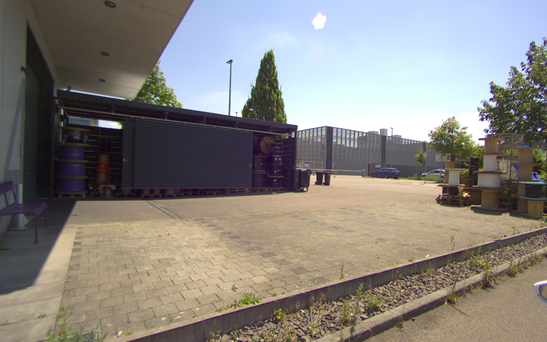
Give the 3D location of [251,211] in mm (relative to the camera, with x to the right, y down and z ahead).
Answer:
(-684, 1059, 8154)

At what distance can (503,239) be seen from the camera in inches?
226

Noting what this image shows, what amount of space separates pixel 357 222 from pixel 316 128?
50.5 m

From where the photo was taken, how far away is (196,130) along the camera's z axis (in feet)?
41.0

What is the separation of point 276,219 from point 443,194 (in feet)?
28.3

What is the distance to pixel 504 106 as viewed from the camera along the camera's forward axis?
19.8 metres

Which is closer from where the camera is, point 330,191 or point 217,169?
point 217,169

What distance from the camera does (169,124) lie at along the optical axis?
39.0ft

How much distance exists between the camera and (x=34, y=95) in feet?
31.4

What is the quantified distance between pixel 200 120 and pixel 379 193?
987 centimetres

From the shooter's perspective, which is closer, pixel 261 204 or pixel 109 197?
pixel 261 204

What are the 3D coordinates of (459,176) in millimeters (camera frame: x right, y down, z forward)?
(9063, 174, 13787)

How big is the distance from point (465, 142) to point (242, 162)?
26726mm

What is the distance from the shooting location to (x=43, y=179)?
1017cm

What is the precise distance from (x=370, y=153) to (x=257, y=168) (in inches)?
2038

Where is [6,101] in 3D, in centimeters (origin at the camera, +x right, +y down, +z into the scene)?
(-475, -121, 495)

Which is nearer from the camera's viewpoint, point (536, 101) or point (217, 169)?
point (217, 169)

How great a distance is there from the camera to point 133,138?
440 inches

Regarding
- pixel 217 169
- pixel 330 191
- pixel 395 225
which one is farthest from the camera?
pixel 330 191

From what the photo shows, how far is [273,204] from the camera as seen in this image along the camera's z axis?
9.80 meters

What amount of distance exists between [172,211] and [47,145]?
6.15 m

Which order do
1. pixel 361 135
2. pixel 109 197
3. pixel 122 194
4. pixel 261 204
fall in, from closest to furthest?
pixel 261 204, pixel 109 197, pixel 122 194, pixel 361 135

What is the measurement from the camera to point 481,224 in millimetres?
7092
